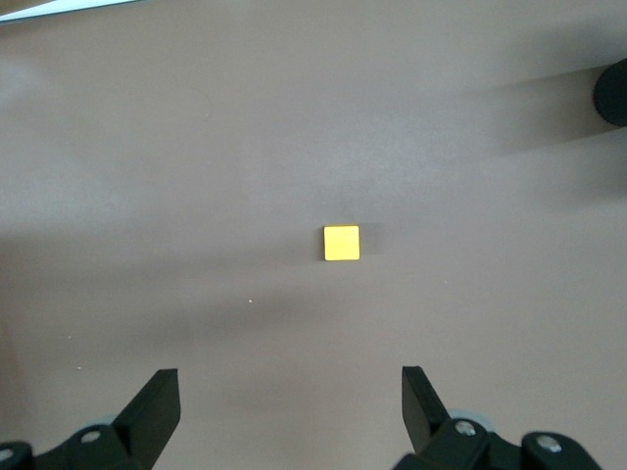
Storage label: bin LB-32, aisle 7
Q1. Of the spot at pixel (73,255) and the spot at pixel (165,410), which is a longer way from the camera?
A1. The spot at pixel (73,255).

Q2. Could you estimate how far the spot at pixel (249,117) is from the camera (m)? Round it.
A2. 0.58 meters.

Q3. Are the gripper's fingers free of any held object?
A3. Yes, nothing is held between the fingers.

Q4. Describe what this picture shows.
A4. A small yellow block sits on a plain greyish surface, with two black gripper fingers at the bottom and a dark rounded object at the right edge.

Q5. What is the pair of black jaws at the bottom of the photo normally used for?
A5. Gripping and picking up objects

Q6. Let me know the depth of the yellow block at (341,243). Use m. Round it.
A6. 0.56 meters.

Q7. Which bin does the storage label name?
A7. Bin LB-32

